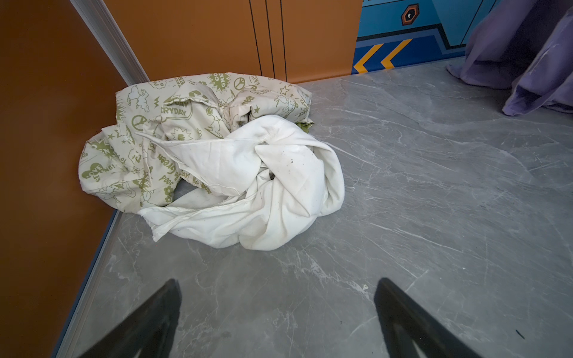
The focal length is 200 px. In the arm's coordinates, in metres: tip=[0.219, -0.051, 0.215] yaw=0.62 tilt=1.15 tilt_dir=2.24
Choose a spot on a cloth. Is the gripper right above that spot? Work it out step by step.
Cloth: at (192, 107)
Where the gripper would land: (294, 328)
Offset right in the image ≈ -0.140 m
Offset up in the image ≈ 0.250 m
Image right, in the arm's axes = (cos(yaw), sin(yaw)) = (cos(0.62), sin(0.62)) = (0.814, 0.581)
Image up, in the arm's axes = (-sin(yaw), cos(yaw)) = (-0.581, 0.814)
Move = offset right * image right + offset up * image up = -0.140 * (0.814, 0.581) + 0.250 * (-0.581, 0.814) = (-0.259, 0.122) m
Target = tip + move = (0.219, -0.051) + (-0.259, 0.122) = (-0.040, 0.071) m
Length of the move = sqrt((-0.259)^2 + 0.122^2) = 0.286 m
Lined up (within 0.02 m)? 0.286 >= 0.02, so no
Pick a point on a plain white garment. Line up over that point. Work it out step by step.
Plain white garment: at (257, 210)
Where the gripper would land: (294, 328)
Offset right in the image ≈ -0.041 m
Offset up in the image ≈ 0.115 m
Image right, in the arm's axes = (cos(yaw), sin(yaw)) = (cos(0.62), sin(0.62)) = (0.814, 0.581)
Image up, in the arm's axes = (-sin(yaw), cos(yaw)) = (-0.581, 0.814)
Move = offset right * image right + offset up * image up = -0.041 * (0.814, 0.581) + 0.115 * (-0.581, 0.814) = (-0.100, 0.070) m
Target = tip + move = (0.219, -0.051) + (-0.100, 0.070) = (0.119, 0.019) m
Length of the move = sqrt((-0.100)^2 + 0.070^2) = 0.122 m
Lined up to begin with (within 0.02 m)? 0.122 >= 0.02, so no
